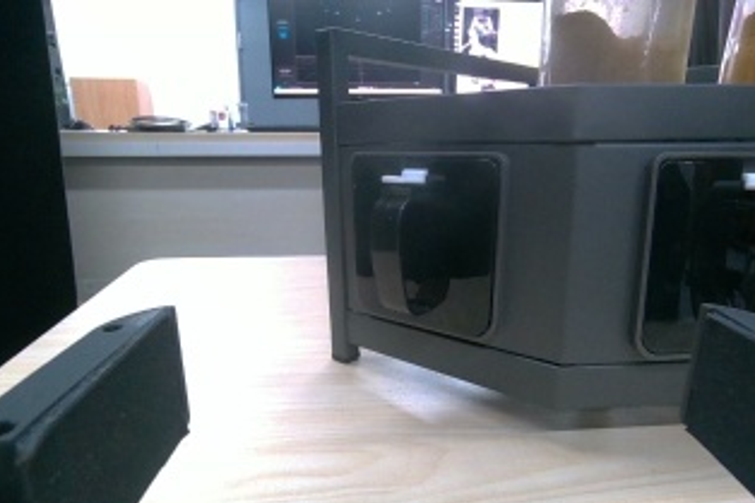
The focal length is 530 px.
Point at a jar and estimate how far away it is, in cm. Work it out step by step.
Position in the image: (614, 42)
Endpoints: (544, 42), (688, 42)
Size in the image = 688 - 544 = 144 px
Real size ≈ 7.3 cm
Distance from the camera = focal length × real size / size in the image = 530 × 7.3 / 144 = 26.9 cm
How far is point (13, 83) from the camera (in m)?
1.161
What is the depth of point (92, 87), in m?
3.641
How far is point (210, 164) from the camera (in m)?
1.539
